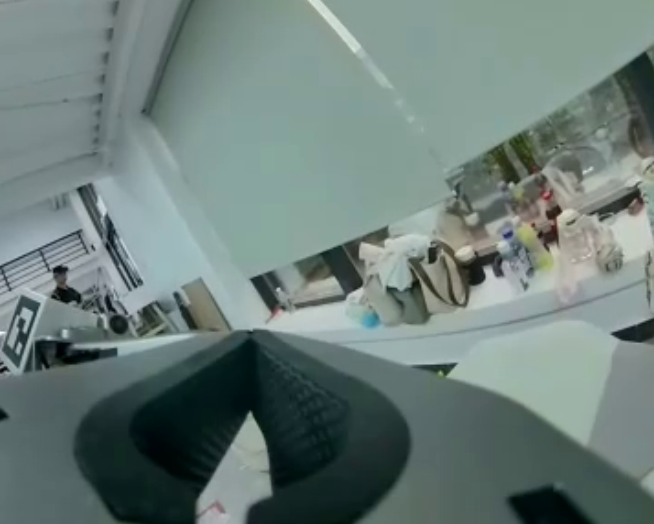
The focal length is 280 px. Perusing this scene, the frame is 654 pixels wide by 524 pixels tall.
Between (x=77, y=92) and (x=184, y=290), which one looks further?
(x=184, y=290)

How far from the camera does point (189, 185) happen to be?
6.761 feet

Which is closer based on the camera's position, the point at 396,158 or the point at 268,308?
the point at 396,158

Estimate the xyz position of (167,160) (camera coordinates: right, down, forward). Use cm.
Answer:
(-133.2, -83.2, 196.1)

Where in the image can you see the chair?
(590, 376)

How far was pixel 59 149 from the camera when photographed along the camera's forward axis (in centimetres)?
181.2

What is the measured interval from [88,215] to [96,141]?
3.576 m

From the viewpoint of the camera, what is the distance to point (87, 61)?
47.67 inches

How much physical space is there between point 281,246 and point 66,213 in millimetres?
6346

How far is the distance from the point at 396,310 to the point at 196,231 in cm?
163.6

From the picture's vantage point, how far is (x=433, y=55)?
0.842 m

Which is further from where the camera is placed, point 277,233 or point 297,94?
point 277,233

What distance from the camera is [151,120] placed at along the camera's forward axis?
186.9cm

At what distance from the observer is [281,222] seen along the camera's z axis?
5.658ft

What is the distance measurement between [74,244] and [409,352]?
6877 millimetres

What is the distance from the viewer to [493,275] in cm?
120.5

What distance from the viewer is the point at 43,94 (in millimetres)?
1159

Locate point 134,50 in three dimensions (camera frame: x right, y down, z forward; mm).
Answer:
(-1247, -1396, 1202)
